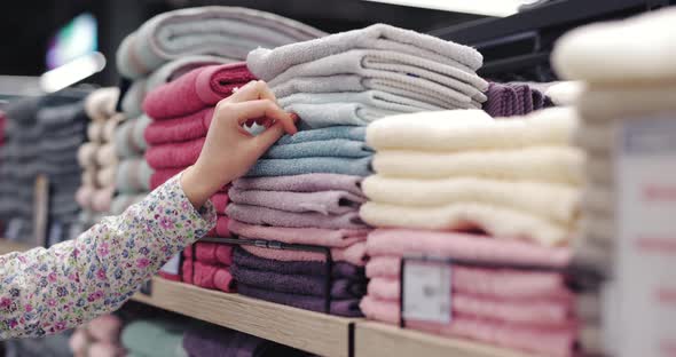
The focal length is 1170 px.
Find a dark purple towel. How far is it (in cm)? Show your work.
Location: (299, 283)
Opposite edges: (230, 272), (366, 290)
Span in the image = √((366 − 230)² + (290 − 272)²) = 137 px
True span ≈ 20.0 cm
Distance from the camera = focal length × true span / span in the image = 1170 × 20.0 / 137 = 170.8 cm
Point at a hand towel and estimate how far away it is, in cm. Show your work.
Location: (363, 40)
Opposite edges: (249, 54), (473, 49)
Span in the image = √((473 − 249)² + (54 − 49)²) = 224 px
True span ≈ 32.9 cm
Distance from the camera = focal length × true span / span in the image = 1170 × 32.9 / 224 = 171.8 cm
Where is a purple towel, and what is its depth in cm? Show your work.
Location: (292, 217)
Opposite edges: (226, 213), (367, 225)
Span in the image = √((367 − 226)² + (225 − 213)²) = 142 px
True span ≈ 21.2 cm
Distance from the camera = focal length × true span / span in the image = 1170 × 21.2 / 142 = 174.7 cm
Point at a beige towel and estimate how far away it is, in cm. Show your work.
Location: (477, 193)
Opposite edges: (362, 187), (578, 200)
Span in the image = √((578 − 362)² + (200 − 187)²) = 216 px
True span ≈ 25.9 cm
Distance from the camera = focal length × true span / span in the image = 1170 × 25.9 / 216 = 140.3 cm
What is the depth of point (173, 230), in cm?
191.0
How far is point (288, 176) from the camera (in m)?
1.75
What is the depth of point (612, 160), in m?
1.22
